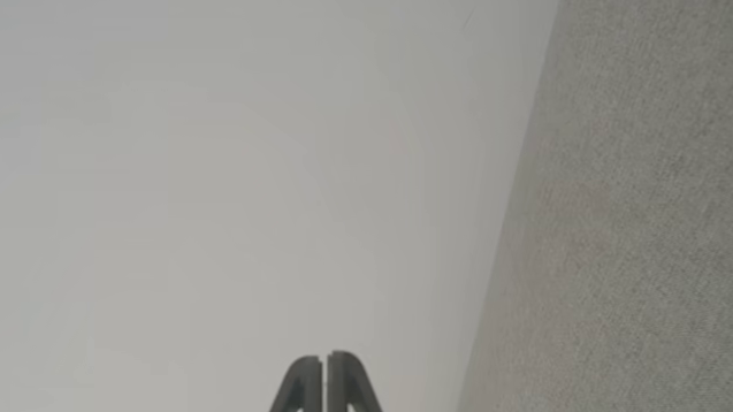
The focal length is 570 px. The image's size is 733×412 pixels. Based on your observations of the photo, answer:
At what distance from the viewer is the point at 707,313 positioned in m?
0.191

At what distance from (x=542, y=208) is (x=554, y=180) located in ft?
0.063

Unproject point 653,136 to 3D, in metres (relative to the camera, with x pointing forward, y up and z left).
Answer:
(0.232, 0.026, -0.109)

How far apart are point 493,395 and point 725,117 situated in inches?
9.66

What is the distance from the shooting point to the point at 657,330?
21.5cm

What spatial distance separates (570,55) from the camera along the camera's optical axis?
31.5 cm

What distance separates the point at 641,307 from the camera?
0.226m

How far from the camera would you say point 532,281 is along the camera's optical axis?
1.089 feet

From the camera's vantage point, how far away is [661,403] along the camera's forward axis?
20.9cm

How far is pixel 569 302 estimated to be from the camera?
28.5cm

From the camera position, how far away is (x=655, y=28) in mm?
239

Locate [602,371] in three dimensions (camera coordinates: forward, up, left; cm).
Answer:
(24.7, -7.1, -10.1)

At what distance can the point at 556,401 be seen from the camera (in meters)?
0.288

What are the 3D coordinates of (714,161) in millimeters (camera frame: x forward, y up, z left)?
(196, 14, -112)
